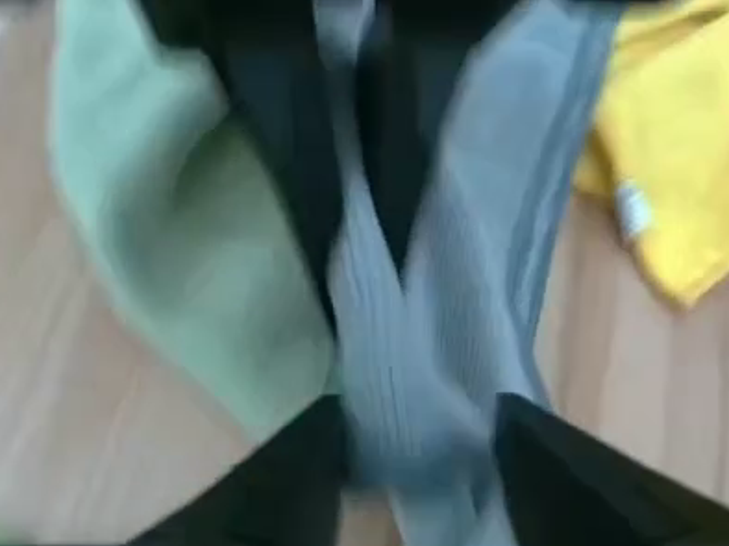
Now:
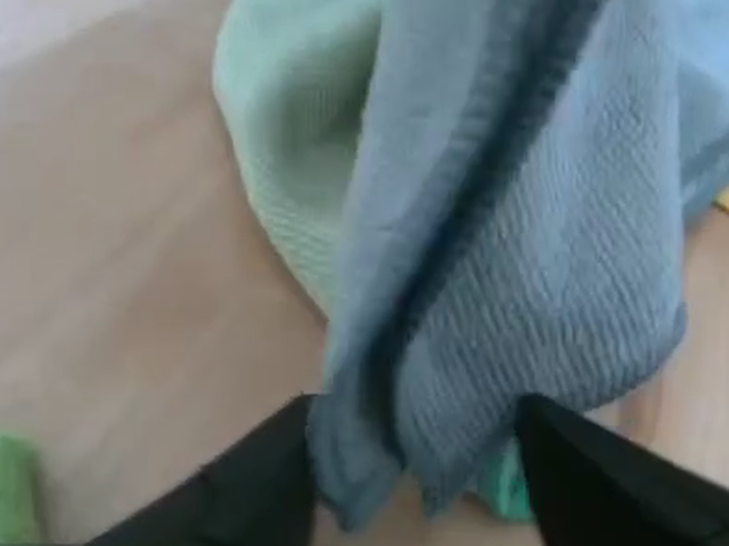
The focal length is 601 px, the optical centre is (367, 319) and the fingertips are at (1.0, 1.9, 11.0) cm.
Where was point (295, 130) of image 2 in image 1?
[140, 223]
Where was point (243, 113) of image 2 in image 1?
[93, 230]
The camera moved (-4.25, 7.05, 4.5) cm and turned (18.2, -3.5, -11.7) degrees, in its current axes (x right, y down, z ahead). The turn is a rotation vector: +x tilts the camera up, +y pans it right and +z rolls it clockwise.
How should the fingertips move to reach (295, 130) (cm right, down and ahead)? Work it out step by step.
Same point in image 1: (140, 223)
Lens distortion: small
Without the rotation = (140, 223) rotated by (-18.2, 3.5, 11.7) degrees = (187, 375)
Disparity in y = 375 - 130 = 245 px
Pixels from centre = 375 - 319 = 56 px
Depth = (focal length * move down - pixels from centre * move ahead) / disparity = (601 * 7.05 - 56 * 4.5) / 245 = (4237.05 - 252) / 245 = 3985.05 / 245 = 16.3 cm
Right of the camera = (x - centre x) * depth / focal length = (295 - 367) * 16.3 / 601 = -2.0 cm
Down from the camera = (y - centre y) * depth / focal length = (130 - 319) * 16.3 / 601 = -5.1 cm
Offset = (right, down, depth) - fingertips = (-2.0, -5.1, 16.3) - (1.0, 1.9, 11.0) = (-3.0, -7.0, 5.3) cm
Between the fingers? no
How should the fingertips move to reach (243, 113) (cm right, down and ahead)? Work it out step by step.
Same point in image 1: (93, 230)
Lens distortion: small
Without the rotation = (93, 230) rotated by (-18.2, 3.5, 11.7) degrees = (142, 372)
Disparity in y = 372 - 113 = 259 px
Pixels from centre = 372 - 319 = 53 px
Depth = (focal length * move down - pixels from centre * move ahead) / disparity = (601 * 7.05 - 53 * 4.5) / 259 = (4237.05 - 238.5) / 259 = 3998.55 / 259 = 15.4 cm
Right of the camera = (x - centre x) * depth / focal length = (243 - 367) * 15.4 / 601 = -3.2 cm
Down from the camera = (y - centre y) * depth / focal length = (113 - 319) * 15.4 / 601 = -5.3 cm
Offset = (right, down, depth) - fingertips = (-3.2, -5.3, 15.4) - (1.0, 1.9, 11.0) = (-4.2, -7.2, 4.4) cm
Between the fingers? no
